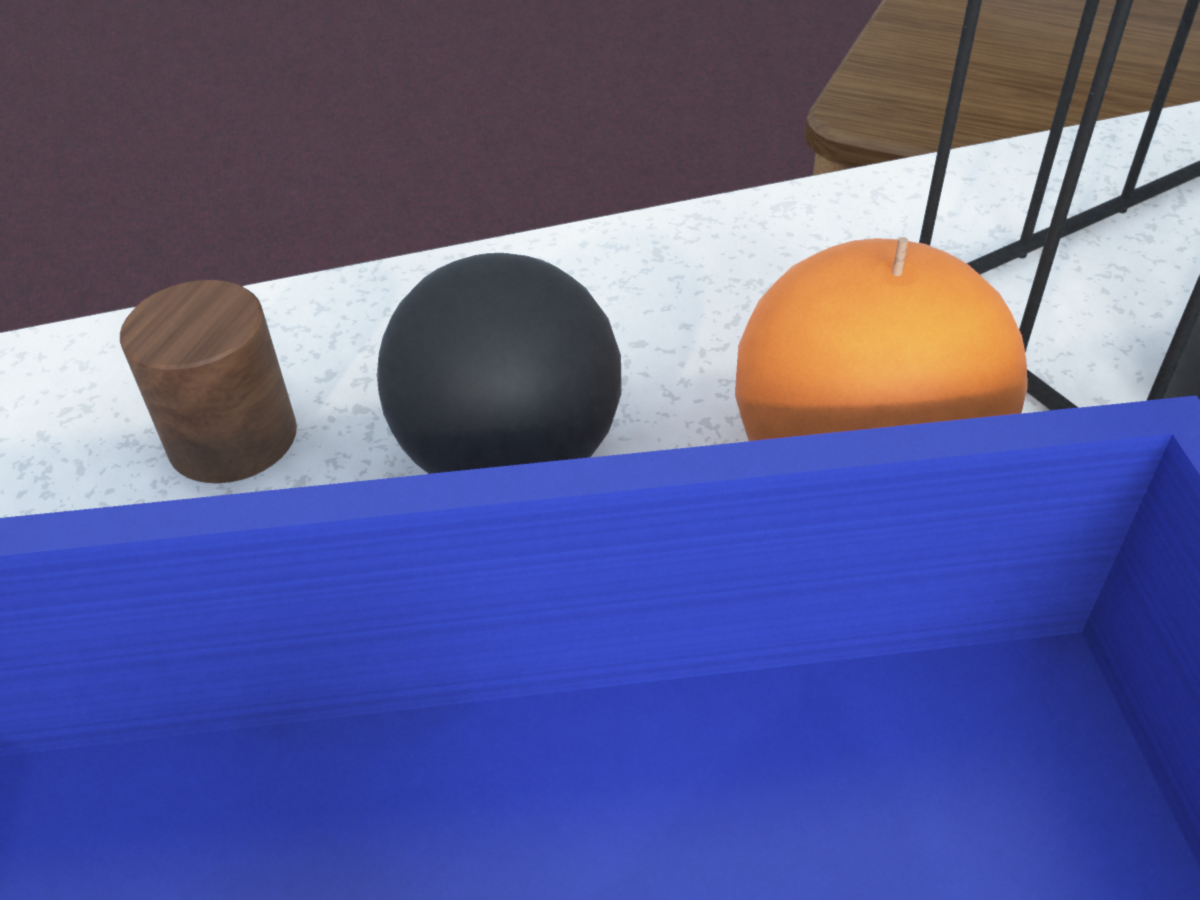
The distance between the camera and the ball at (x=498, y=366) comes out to 12 inches.
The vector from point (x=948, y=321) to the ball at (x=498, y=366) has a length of 4 inches.
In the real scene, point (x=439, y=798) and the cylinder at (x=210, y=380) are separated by 5 inches, point to point.
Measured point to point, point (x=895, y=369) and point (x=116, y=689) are 8 inches apart.
